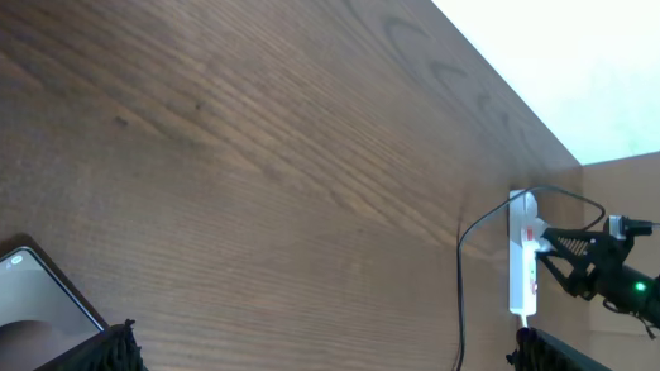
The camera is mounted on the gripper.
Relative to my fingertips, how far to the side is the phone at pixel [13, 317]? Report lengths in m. left by 0.177 m
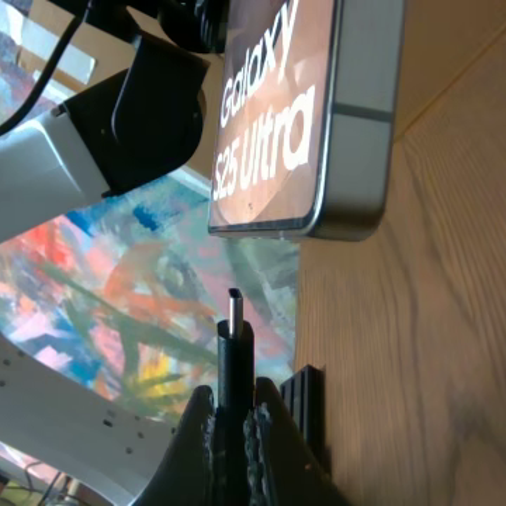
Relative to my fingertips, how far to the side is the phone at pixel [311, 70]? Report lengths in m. right by 0.011 m
